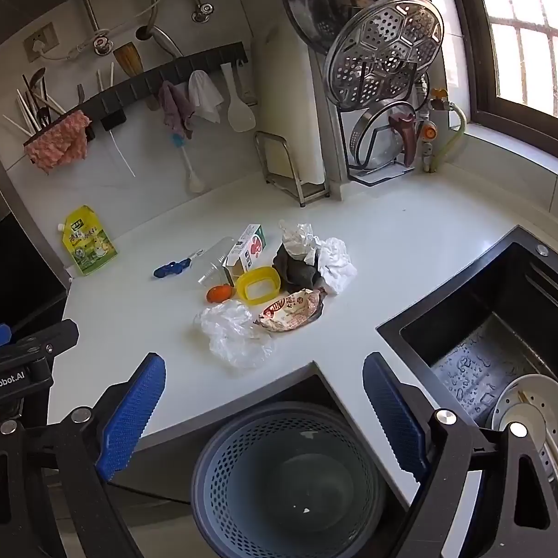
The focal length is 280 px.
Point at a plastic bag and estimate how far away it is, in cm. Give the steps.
Pixel: (240, 343)
Endpoints: (212, 352), (254, 318)
Size in the image = sqrt((254 - 212)**2 + (352 - 318)**2) = 54 px
True size ~ 8.2 cm
Depth = focal length * true size / size in the image = 280 * 8.2 / 54 = 42.5 cm
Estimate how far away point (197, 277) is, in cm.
54.8
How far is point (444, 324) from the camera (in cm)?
41.1
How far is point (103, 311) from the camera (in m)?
0.555
